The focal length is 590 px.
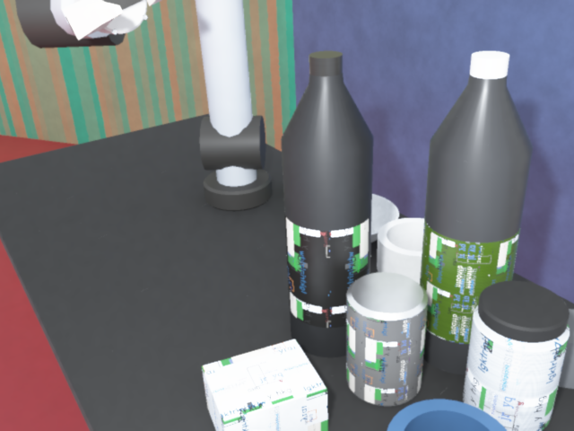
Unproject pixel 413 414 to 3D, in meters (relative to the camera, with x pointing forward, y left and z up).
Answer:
(0.497, -0.106, -0.166)

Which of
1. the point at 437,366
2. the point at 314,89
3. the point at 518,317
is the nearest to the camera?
the point at 518,317

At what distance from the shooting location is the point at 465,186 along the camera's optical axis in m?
0.511

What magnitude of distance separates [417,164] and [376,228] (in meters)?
0.415

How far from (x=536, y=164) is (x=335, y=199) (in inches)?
23.05

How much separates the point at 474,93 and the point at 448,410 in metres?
0.267

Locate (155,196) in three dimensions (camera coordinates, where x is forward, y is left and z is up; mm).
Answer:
(1013, 226, 33)

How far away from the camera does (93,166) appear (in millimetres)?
1146

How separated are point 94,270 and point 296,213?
1.222 ft

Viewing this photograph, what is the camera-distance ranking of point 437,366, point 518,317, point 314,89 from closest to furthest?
point 518,317 → point 314,89 → point 437,366

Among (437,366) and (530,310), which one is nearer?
(530,310)

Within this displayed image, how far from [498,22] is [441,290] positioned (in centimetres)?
59.5

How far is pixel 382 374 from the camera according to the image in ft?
1.793

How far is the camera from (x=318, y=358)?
633 millimetres

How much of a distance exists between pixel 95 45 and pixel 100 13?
18.0 cm

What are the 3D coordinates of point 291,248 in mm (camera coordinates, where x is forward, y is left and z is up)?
(595, -5, -33)

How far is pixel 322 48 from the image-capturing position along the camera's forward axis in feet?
4.566

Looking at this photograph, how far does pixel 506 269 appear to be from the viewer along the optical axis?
0.553 meters

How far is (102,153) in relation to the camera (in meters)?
1.204

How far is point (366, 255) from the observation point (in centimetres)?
59.7

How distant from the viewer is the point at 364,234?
58.2cm

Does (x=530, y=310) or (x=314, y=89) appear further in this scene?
(x=314, y=89)
